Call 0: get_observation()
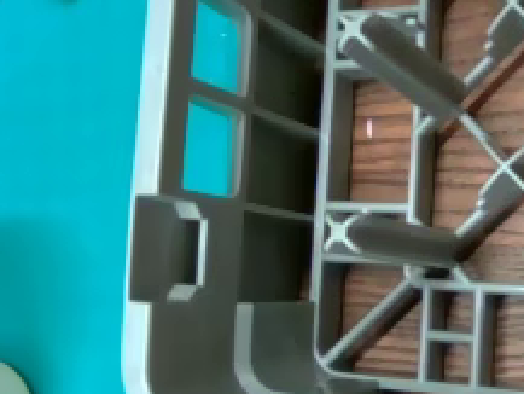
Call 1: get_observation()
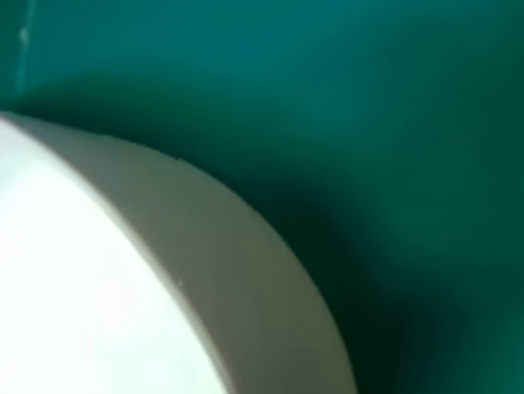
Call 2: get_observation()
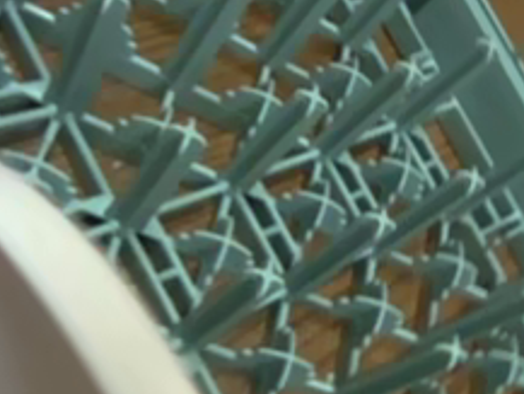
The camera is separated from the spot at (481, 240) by 398 millimeters.
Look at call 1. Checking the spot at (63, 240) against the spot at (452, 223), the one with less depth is the spot at (452, 223).
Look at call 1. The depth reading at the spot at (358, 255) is 132 millimeters.
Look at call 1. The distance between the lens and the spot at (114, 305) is 152 millimeters.
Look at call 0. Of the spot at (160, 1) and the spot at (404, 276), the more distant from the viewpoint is the spot at (404, 276).
